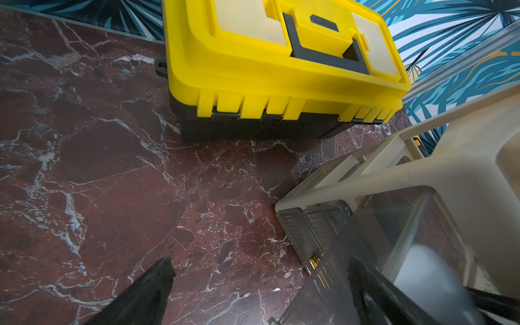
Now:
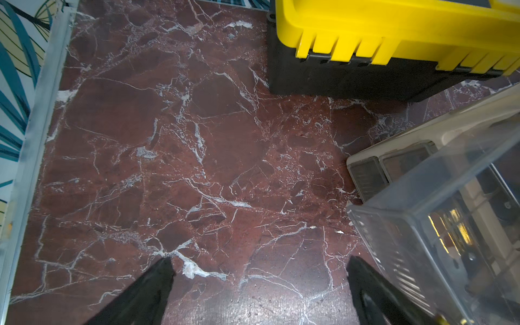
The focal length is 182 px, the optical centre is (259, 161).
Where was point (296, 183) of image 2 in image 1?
[222, 246]
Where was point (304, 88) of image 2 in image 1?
[221, 135]
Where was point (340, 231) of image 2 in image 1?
[277, 289]
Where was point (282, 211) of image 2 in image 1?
[208, 288]
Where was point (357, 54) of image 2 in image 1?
[268, 112]
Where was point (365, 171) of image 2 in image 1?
[293, 219]
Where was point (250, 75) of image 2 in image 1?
[155, 120]
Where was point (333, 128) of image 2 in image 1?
[258, 172]
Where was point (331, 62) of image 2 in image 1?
[241, 119]
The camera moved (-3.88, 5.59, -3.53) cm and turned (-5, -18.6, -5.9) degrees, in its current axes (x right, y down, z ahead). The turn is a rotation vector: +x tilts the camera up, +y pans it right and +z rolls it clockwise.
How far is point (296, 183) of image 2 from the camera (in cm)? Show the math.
In image 1: (222, 246)
Lens distortion: small, but non-square pixels can throw off triangulation
Estimated depth ≈ 32.0 cm
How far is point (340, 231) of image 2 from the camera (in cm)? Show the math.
In image 1: (277, 289)
Lens distortion: small, but non-square pixels can throw off triangulation
Estimated depth ≈ 31.6 cm
